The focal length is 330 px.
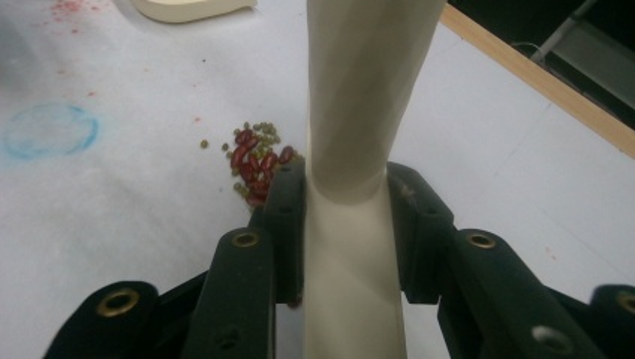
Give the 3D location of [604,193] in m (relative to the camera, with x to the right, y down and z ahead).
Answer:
(0.257, 0.013, 0.288)

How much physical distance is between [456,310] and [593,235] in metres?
0.27

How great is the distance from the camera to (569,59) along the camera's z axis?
1.35m

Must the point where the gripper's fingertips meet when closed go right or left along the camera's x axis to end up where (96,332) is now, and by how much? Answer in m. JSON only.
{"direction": "left", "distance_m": 0.044}

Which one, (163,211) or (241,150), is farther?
(241,150)

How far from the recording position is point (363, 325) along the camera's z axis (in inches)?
3.02

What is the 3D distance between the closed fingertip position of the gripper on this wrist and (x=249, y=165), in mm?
119

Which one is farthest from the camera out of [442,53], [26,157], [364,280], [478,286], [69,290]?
[442,53]

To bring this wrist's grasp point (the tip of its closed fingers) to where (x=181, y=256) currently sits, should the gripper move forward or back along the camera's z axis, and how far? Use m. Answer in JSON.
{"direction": "forward", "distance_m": 0.066}

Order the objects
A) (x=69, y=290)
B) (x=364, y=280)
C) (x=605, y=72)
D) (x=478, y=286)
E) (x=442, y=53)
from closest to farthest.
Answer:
(x=478, y=286)
(x=364, y=280)
(x=69, y=290)
(x=442, y=53)
(x=605, y=72)

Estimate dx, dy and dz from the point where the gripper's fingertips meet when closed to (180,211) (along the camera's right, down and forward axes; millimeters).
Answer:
(-89, 13, 79)

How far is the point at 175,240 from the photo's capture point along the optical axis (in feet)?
0.60

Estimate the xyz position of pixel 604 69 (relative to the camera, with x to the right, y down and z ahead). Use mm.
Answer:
(1155, -441, 1300)

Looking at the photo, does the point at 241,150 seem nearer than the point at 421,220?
No

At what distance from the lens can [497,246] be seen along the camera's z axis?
70 millimetres

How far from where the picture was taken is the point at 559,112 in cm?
34.0

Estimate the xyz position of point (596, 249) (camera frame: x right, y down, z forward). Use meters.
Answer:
(0.218, 0.054, 0.251)

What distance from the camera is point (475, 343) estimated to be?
62 millimetres

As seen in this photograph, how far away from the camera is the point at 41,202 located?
0.582ft

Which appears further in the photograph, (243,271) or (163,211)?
(163,211)

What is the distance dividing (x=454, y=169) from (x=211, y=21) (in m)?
0.25

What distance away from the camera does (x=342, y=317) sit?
0.255ft

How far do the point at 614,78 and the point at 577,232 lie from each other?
4.928ft

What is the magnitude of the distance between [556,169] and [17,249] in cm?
39.0

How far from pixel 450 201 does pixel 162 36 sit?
10.43 inches

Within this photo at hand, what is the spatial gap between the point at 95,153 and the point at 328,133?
18.4 cm

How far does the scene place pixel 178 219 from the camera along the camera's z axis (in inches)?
7.44
